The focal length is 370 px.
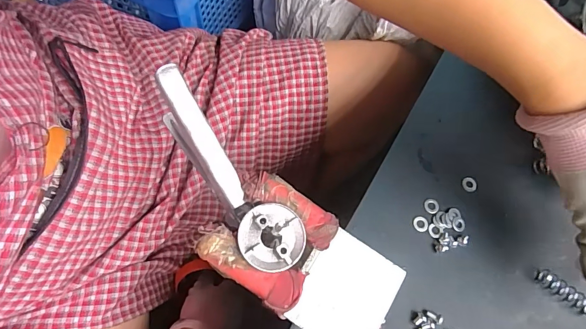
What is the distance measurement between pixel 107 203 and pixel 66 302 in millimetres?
105

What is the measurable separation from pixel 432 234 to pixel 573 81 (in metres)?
0.139

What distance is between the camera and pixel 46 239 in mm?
298

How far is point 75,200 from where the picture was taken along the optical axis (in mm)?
307

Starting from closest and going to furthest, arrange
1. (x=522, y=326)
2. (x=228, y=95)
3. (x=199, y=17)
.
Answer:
1. (x=522, y=326)
2. (x=228, y=95)
3. (x=199, y=17)

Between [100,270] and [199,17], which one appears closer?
[100,270]

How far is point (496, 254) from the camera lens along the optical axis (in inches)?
11.31

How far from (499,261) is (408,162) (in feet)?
0.330

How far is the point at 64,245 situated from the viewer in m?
0.308

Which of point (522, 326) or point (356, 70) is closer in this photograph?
point (522, 326)

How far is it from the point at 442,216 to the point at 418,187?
0.095 feet

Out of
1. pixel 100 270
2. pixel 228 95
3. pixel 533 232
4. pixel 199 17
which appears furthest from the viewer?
pixel 199 17

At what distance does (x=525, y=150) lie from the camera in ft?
1.049

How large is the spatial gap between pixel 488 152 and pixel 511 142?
2.3 cm

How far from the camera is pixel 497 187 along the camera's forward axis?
30.9cm

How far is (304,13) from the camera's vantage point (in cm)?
50.8

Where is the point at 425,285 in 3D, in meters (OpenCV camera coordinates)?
(0.097, 0.088, 0.273)

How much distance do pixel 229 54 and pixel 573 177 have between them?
1.123ft

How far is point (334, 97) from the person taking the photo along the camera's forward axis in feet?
1.430

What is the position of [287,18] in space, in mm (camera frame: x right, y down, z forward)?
(-8, -211, 536)

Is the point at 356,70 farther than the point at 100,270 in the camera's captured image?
Yes

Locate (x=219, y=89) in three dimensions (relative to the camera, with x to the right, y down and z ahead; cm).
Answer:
(-8.1, -8.3, 40.9)

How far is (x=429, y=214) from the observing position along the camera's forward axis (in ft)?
0.968
